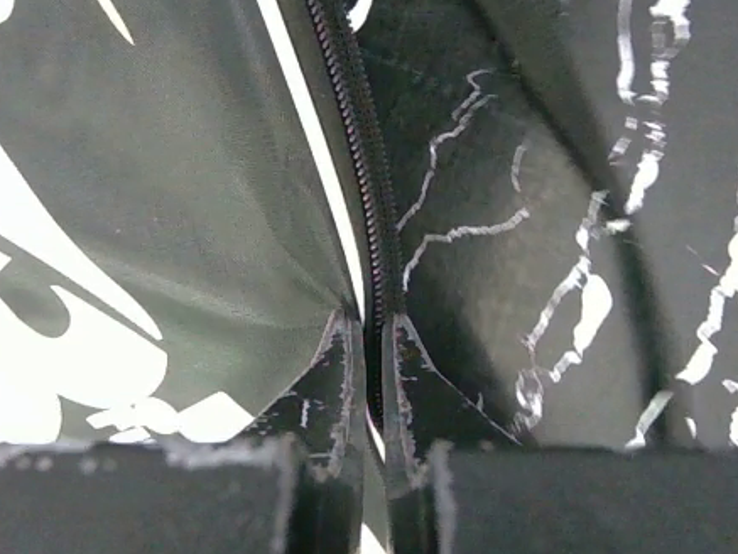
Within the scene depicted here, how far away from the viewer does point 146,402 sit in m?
0.227

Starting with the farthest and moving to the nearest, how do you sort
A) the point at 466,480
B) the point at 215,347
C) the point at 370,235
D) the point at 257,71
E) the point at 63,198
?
the point at 215,347 > the point at 63,198 > the point at 257,71 > the point at 370,235 > the point at 466,480

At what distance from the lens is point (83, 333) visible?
0.215 meters

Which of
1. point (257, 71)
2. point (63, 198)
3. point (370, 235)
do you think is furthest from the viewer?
point (63, 198)

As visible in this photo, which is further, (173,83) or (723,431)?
(723,431)

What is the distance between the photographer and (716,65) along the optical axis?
0.186 metres

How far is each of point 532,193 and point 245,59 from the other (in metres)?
0.094

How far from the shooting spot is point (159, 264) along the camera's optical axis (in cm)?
20.4

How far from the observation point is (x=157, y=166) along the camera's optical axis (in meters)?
0.192

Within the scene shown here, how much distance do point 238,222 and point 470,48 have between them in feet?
0.277

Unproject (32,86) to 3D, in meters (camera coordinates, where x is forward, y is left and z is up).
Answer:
(0.182, 0.093, 0.053)

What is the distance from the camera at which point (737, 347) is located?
22.3cm

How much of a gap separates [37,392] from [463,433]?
191 millimetres

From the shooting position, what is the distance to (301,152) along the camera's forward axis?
0.184 metres

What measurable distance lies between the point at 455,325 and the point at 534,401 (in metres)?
0.042

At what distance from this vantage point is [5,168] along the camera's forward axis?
19.2 centimetres

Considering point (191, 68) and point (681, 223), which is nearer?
point (191, 68)

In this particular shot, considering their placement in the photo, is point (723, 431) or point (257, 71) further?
point (723, 431)

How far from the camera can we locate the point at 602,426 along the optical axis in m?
0.236

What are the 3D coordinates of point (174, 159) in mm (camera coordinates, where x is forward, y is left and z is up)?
(191, 56, 34)

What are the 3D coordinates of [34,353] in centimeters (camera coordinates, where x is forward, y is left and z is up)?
(22.0, 10.9, -2.5)

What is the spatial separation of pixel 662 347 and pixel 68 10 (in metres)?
0.210

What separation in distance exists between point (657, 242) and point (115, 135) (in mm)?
169
